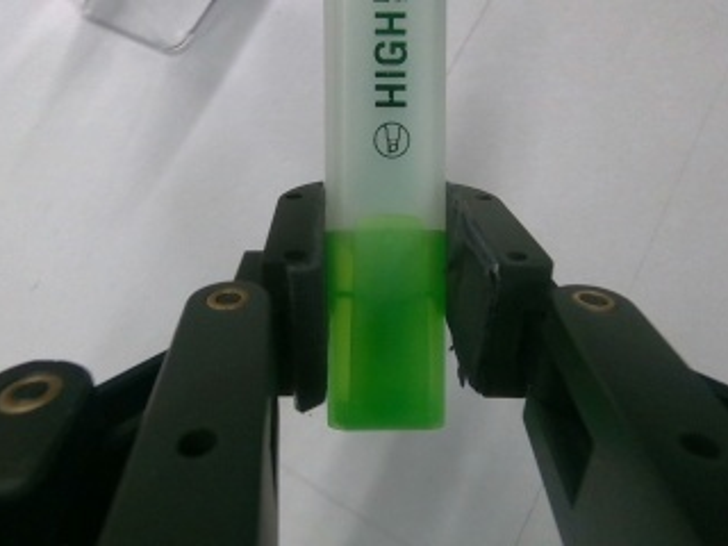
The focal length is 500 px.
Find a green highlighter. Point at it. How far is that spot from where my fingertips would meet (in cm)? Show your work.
Where the fingertips would meet: pixel (372, 251), depth ≈ 10.8 cm
Green highlighter: pixel (385, 205), depth ≈ 8.9 cm
Forward = object depth − fingertip depth = 8.9 − 10.8 = -1.9 cm
Right of the fingertips ≈ 0.2 cm
Down from the fingertips ≈ -0.8 cm
Straight-line distance = √(forward² + right² + down²) = √((-1.9)² + 0.2² + (-0.8)²) = 2.1 cm
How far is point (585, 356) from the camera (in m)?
0.066
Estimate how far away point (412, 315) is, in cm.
8.9
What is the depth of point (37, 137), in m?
0.209
